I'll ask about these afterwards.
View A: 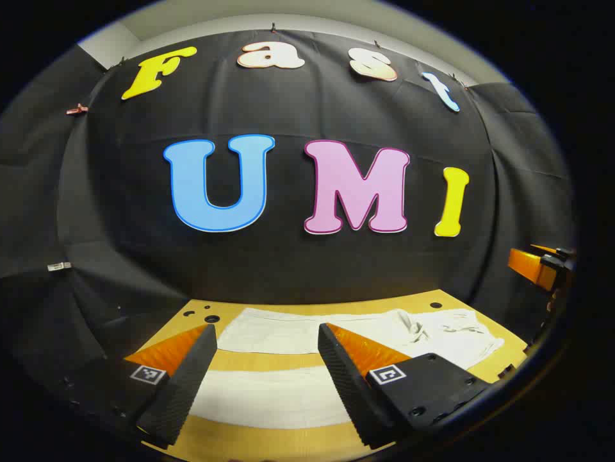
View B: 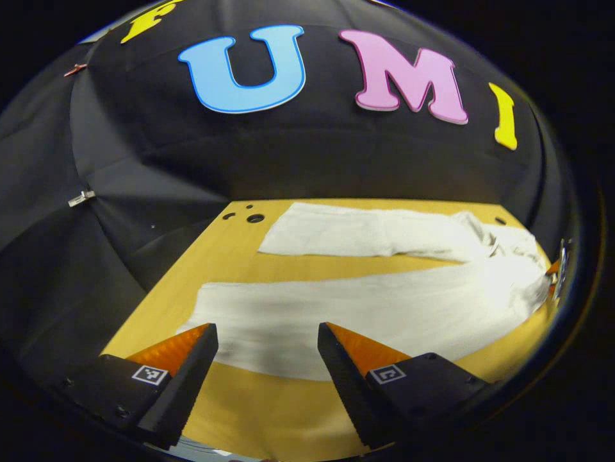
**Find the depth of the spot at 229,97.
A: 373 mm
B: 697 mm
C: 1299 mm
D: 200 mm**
A

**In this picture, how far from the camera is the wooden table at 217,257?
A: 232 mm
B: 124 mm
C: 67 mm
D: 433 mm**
D

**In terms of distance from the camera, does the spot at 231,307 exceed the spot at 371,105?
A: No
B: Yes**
A

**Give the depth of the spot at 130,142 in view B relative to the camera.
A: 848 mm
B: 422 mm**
B

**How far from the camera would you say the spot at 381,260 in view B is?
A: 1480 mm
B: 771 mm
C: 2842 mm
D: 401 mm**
D

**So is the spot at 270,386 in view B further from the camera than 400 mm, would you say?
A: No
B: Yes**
A

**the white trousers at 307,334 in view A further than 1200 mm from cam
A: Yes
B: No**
B

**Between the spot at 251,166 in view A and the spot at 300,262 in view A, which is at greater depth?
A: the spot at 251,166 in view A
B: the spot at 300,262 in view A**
B

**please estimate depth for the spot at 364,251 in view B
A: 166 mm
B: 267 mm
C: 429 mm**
C

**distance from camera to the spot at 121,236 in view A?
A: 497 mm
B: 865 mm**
A

